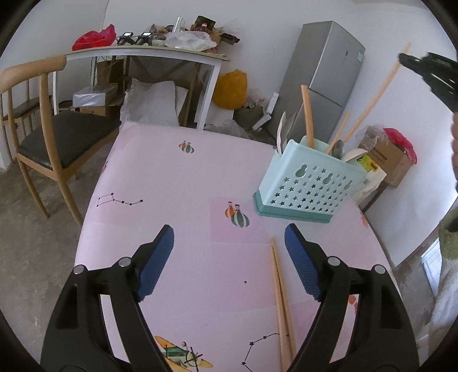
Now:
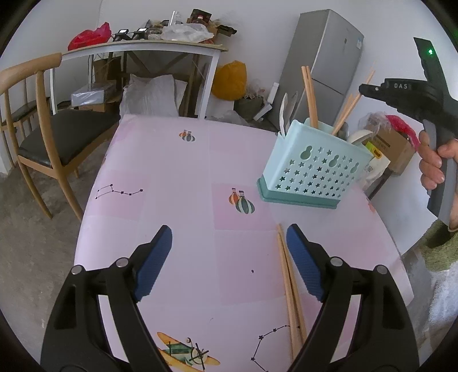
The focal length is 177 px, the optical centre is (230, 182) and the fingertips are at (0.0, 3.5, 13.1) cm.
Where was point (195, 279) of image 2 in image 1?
[191, 287]
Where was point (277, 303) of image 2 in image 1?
[267, 313]
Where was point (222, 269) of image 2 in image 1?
[217, 279]
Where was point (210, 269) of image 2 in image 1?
[205, 278]
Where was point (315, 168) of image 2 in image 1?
[309, 185]
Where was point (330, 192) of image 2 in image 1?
[324, 207]
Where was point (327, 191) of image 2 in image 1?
[320, 206]
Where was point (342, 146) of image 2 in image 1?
[336, 164]
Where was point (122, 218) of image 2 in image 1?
[123, 227]
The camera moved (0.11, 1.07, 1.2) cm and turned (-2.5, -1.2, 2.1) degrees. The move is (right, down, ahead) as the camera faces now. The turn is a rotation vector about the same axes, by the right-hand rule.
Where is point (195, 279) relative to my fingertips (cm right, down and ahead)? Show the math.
Match in image 1: (191, 287)
Lens distortion: too large to triangulate
Depth by eye ~ 17.4 cm
Right of the camera ~ -3.9 cm
Down from the camera ~ 10.8 cm
From the fingertips = (right, down, depth) - fingertips = (-3.9, 10.8, 17.4) - (0.0, 3.5, 13.1) = (-3.9, 7.3, 4.3) cm
Between the fingers? no
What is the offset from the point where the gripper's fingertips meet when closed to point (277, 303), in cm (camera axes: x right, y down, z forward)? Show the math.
Match in image 1: (267, 313)
Lens distortion: too large to triangulate
Depth by eye ~ 16.8 cm
Right of the camera ~ 5.6 cm
Down from the camera ~ 14.4 cm
From the fingertips = (right, down, depth) - fingertips = (5.6, 14.4, 16.8) - (0.0, 3.5, 13.1) = (5.6, 10.9, 3.7) cm
Between the fingers? no
